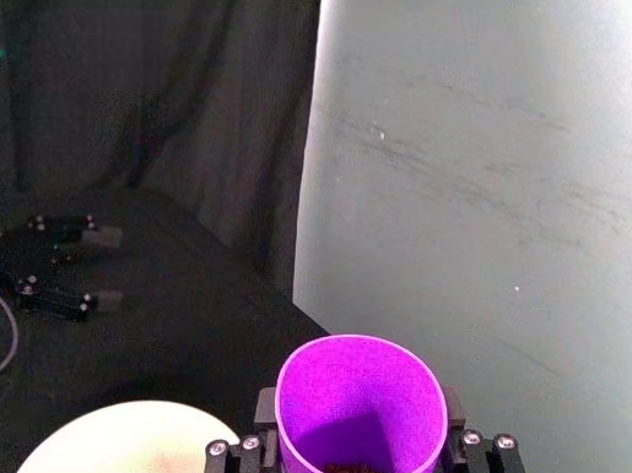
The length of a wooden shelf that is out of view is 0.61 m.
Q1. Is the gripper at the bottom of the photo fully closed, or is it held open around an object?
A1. The gripper is held open around an object.

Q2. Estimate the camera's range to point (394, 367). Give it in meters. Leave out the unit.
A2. 0.156

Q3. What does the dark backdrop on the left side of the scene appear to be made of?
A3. The dark backdrop appears to be made of fabric.

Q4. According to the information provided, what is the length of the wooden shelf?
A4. The length of the wooden shelf is 0.61 m.

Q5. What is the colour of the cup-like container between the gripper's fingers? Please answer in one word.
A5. Purple

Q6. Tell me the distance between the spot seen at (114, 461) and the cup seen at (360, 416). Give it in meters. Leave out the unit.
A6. 0.239

